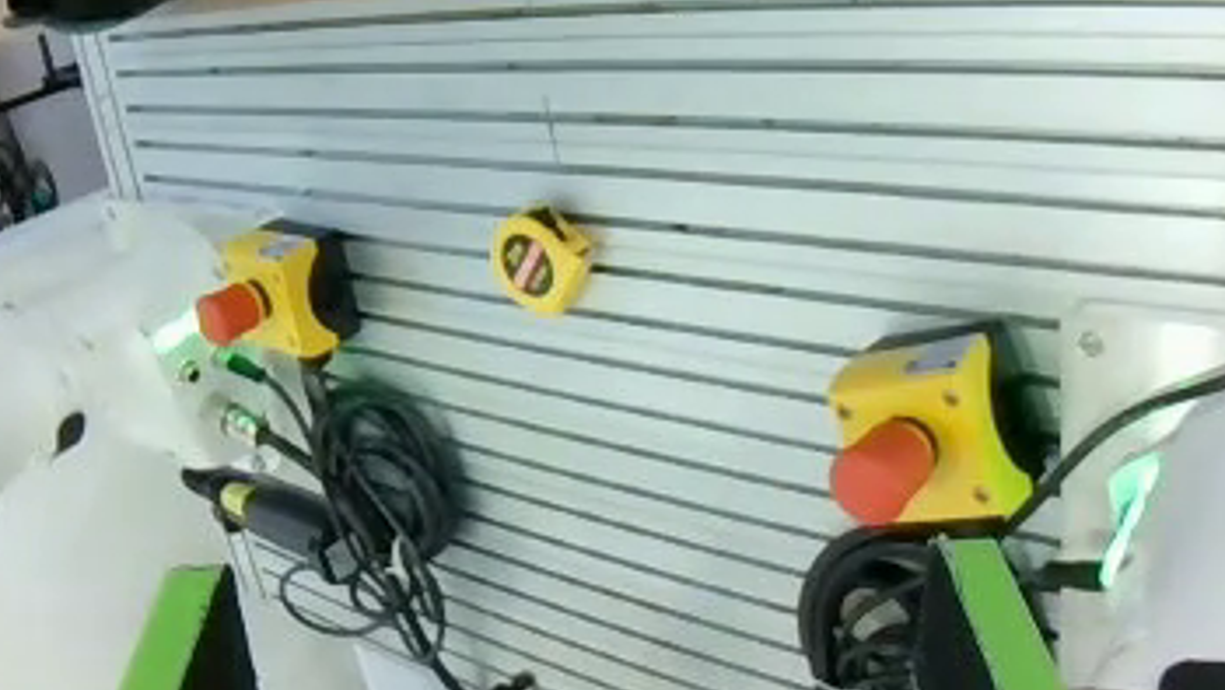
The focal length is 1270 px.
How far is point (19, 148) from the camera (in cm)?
310.0
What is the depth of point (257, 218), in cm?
93.9
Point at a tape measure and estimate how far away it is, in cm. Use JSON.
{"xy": [544, 260], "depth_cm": 72.8}
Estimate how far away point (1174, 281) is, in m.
0.508
